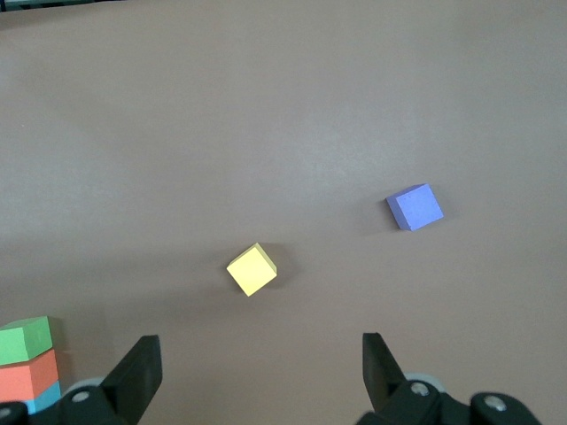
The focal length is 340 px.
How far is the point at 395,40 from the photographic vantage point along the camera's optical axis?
60.1 cm

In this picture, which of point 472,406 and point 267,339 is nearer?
point 472,406

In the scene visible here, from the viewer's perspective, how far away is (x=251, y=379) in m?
0.637

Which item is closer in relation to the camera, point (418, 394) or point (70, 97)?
point (418, 394)

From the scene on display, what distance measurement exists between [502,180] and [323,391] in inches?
19.95

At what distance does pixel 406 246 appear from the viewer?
0.620 metres

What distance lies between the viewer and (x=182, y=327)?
2.078ft

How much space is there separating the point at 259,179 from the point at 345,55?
0.267 meters

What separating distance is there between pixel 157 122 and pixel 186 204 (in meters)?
0.155

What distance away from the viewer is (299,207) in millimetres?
619

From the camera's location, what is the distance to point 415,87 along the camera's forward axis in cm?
60.5

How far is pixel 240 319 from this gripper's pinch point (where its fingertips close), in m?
0.492

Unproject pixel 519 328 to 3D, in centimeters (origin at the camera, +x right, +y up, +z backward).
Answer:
(43.1, -21.2, -62.5)

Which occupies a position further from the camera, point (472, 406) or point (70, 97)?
point (70, 97)

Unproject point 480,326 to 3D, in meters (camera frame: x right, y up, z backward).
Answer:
(0.359, -0.207, -0.626)

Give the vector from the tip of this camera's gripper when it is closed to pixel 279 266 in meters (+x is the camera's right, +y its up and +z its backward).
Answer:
(0.000, -0.035, -0.461)

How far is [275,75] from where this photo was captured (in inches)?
23.89

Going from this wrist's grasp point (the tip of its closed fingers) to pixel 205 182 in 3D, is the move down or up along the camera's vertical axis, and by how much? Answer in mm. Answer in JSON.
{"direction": "up", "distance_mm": 116}

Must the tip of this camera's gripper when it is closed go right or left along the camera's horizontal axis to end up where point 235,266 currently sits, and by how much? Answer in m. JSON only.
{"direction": "left", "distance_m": 0.072}

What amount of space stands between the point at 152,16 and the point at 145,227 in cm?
37.7

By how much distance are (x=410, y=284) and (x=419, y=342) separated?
0.359ft

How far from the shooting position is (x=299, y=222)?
0.620 meters

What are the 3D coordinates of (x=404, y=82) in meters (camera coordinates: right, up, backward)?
(0.210, 0.233, -0.604)

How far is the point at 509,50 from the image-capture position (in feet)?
1.962

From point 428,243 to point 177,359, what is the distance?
0.509m
